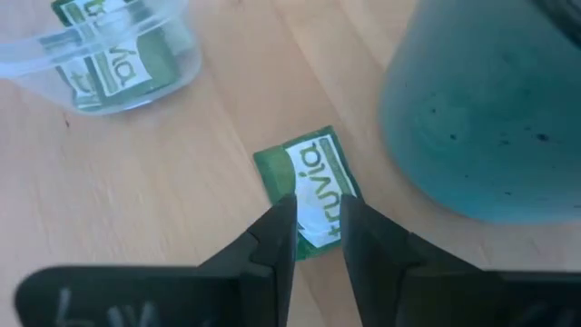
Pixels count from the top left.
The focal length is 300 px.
Operator: Would a stick that only spans the distance from the camera to the packet at (317, 226) be long enough to touch the teal mug at (491, 108) from the camera? Return JSON.
Robot: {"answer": "yes"}
Operator: After turning the image a quarter turn clockwise, would the packet at (317, 226) sit above or below the teal mug at (491, 108)? Return JSON.
Robot: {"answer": "above"}
Operator: If a sonar at the camera pinged, whose echo would come back first, the teal mug at (491, 108) or the packet at (317, 226)? Return JSON.
Robot: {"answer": "the teal mug"}
Operator: Would a block dropped immediately to the image-right of the teal mug at (491, 108) crowd the space between the teal mug at (491, 108) and the packet at (317, 226)? Return JSON.
Robot: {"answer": "no"}
Operator: Using screen coordinates where y increases downward, is the dy needed to move a cursor from the packet at (317, 226) to the teal mug at (491, 108) negative or positive? Return JSON.
Robot: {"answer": "negative"}
